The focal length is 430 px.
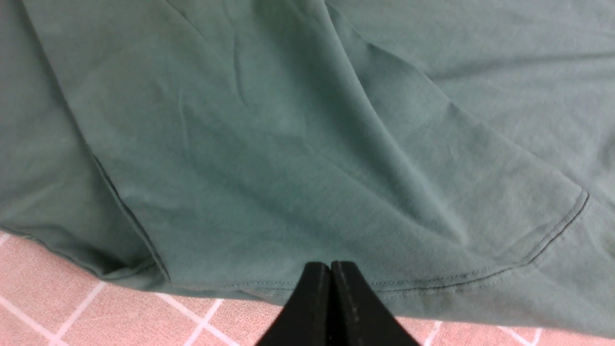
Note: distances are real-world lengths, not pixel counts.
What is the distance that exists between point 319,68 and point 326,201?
3.11 inches

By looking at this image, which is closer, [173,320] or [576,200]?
[173,320]

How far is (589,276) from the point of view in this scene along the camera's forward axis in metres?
0.239

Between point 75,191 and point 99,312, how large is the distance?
59 millimetres

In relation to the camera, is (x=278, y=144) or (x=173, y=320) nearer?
(x=173, y=320)

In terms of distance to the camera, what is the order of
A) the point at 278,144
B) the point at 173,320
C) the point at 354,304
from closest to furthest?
the point at 354,304, the point at 173,320, the point at 278,144

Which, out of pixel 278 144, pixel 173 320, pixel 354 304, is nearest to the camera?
pixel 354 304

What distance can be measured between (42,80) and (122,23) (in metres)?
0.053

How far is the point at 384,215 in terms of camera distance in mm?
231

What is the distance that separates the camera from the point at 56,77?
0.230 meters

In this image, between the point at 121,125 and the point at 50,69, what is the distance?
0.166 feet

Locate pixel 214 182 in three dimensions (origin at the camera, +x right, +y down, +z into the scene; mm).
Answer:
(-52, 1, 222)

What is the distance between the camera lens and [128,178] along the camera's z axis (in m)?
0.213

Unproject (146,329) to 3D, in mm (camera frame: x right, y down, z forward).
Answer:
(-77, 68, 200)

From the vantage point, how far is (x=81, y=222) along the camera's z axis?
20.7 cm

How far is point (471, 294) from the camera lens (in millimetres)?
221

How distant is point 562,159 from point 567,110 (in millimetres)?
35

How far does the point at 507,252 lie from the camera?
236 millimetres

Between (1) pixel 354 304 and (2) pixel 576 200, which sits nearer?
(1) pixel 354 304

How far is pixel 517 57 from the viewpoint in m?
0.280

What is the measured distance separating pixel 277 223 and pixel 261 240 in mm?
12

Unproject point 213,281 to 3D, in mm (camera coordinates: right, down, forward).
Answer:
(-49, 48, 206)

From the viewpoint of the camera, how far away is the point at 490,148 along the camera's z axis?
256 mm
